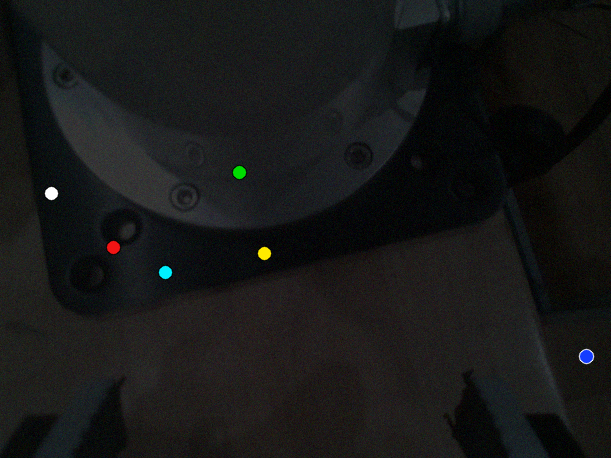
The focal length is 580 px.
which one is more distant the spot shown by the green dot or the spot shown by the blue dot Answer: spot shown by the blue dot
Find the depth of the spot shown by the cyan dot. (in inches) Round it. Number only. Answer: 7
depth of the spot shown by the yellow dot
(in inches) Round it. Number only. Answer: 7
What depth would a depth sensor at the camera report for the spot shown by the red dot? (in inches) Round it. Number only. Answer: 7
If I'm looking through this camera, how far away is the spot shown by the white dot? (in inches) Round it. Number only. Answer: 7
